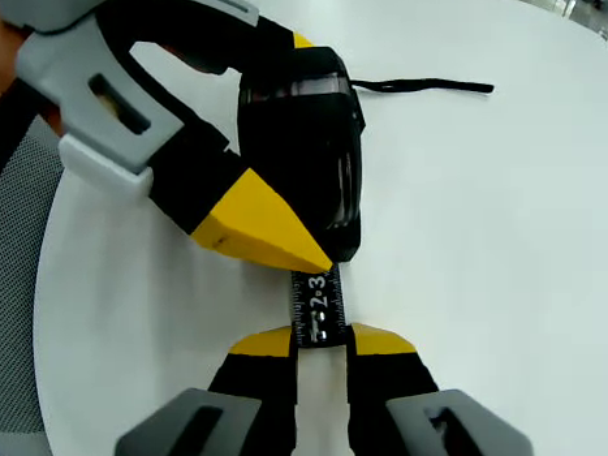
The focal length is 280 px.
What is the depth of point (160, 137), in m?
0.066
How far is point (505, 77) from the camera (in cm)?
20.9
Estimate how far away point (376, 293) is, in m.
0.129
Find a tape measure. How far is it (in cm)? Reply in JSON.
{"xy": [319, 325], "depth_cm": 11.0}
